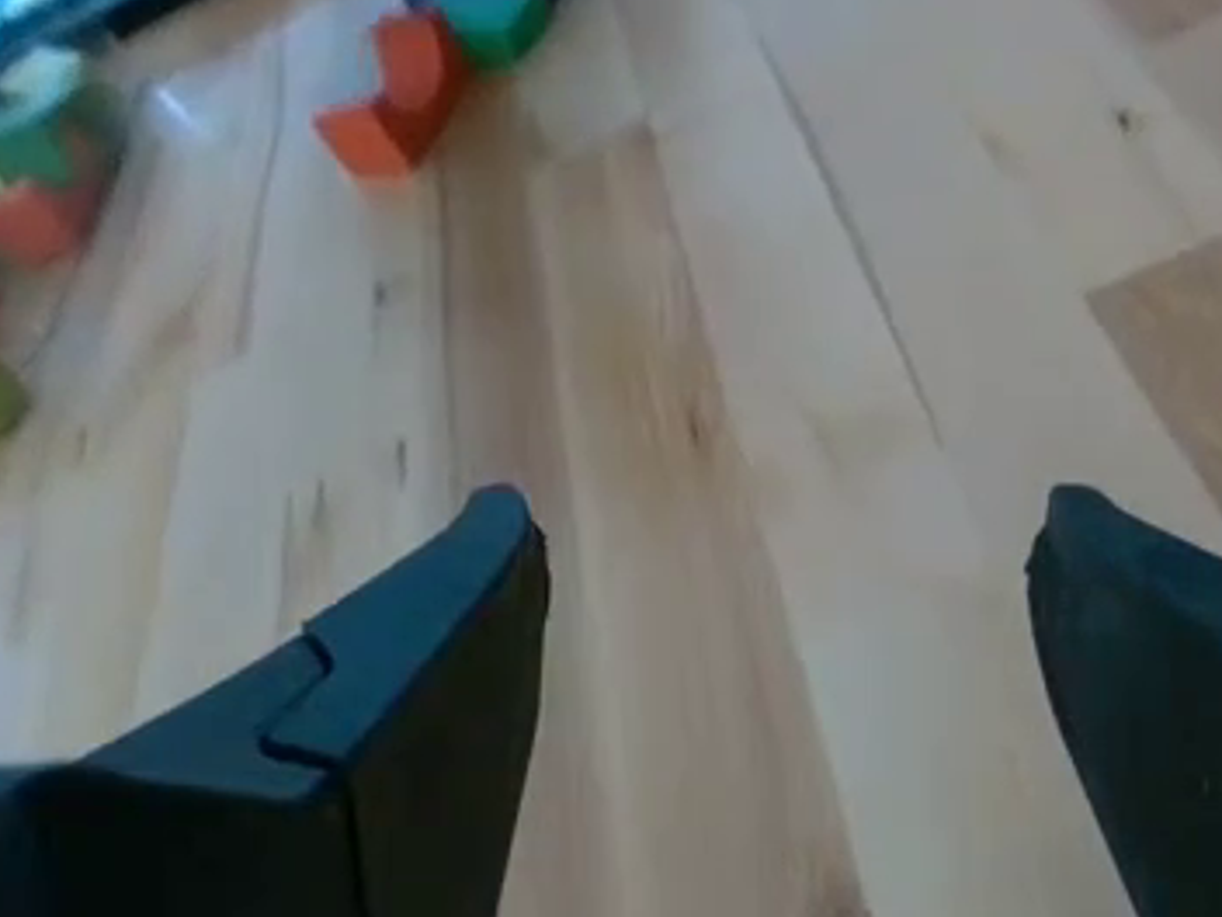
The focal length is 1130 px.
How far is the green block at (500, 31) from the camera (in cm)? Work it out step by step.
Actual size ≈ 3.5 cm
Opposite edges: (453, 31), (543, 31)
Apparent size = 543 - 453 = 90 px
Depth = focal length × actual size / apparent size = 1130 × 3.5 / 90 = 43.9 cm
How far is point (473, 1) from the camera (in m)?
0.442
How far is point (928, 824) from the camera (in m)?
0.200
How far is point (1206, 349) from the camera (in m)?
0.239
